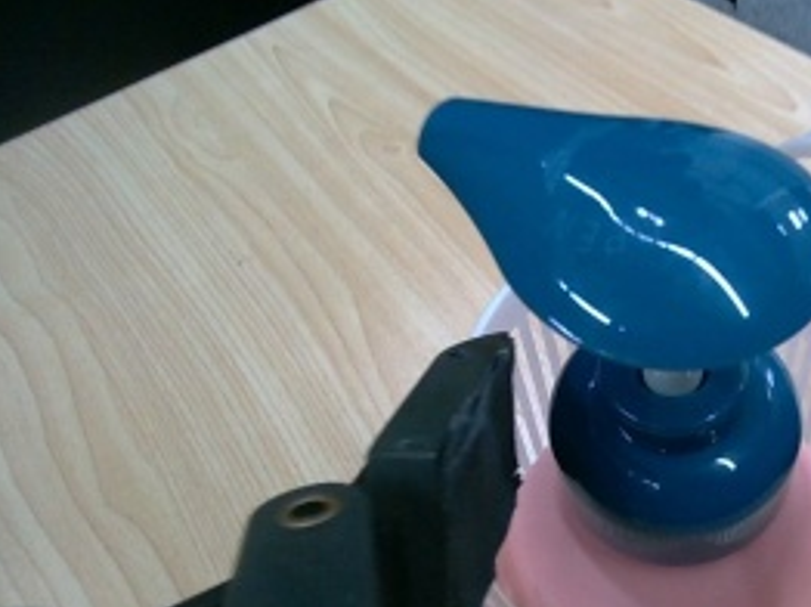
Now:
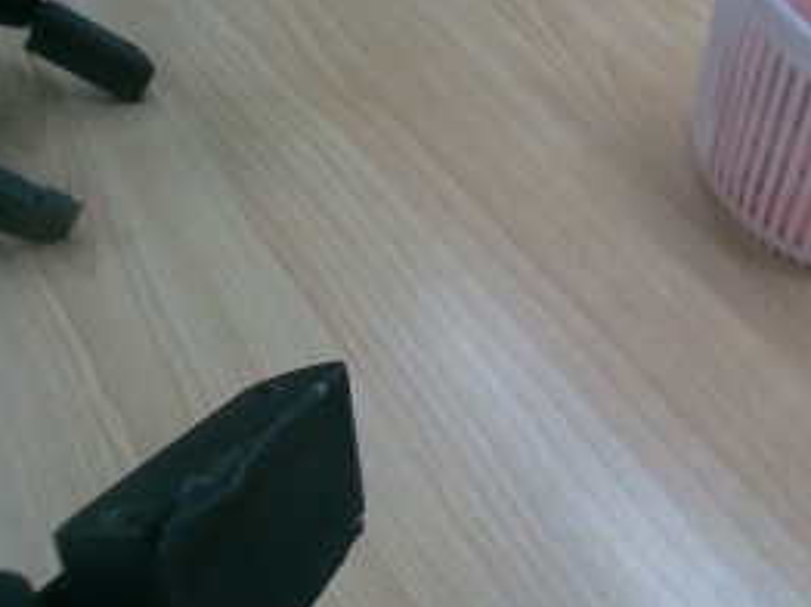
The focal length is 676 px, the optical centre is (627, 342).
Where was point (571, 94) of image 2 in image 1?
hidden
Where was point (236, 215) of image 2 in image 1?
out of view
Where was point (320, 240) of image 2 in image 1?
out of view
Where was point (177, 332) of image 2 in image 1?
out of view
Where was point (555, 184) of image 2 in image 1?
out of view
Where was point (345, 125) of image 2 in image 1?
[86, 569]
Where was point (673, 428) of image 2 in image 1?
out of view
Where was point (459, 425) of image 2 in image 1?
out of view
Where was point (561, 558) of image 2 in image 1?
out of view
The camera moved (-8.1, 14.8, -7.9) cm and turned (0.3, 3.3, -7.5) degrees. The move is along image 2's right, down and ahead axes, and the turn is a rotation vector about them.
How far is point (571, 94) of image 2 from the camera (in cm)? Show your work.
In image 1: hidden, so can't triangulate
Depth by eye ≈ 31.5 cm
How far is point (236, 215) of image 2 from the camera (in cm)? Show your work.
In image 1: out of view, so can't triangulate
Depth by eye ≈ 26.1 cm
